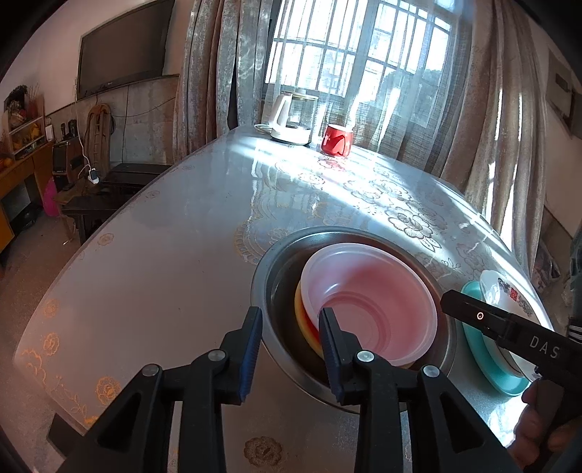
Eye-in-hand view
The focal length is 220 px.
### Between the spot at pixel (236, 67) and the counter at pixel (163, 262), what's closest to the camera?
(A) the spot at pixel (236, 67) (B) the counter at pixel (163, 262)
B

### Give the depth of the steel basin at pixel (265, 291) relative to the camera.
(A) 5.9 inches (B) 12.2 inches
A

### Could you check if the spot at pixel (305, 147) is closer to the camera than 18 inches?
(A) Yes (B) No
B

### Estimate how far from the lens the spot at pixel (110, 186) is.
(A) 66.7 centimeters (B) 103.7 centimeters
B

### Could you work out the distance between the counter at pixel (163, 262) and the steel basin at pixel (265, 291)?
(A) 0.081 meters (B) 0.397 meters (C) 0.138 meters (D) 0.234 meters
C

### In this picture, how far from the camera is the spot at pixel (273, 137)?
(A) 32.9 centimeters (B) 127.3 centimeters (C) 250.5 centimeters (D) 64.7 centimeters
D

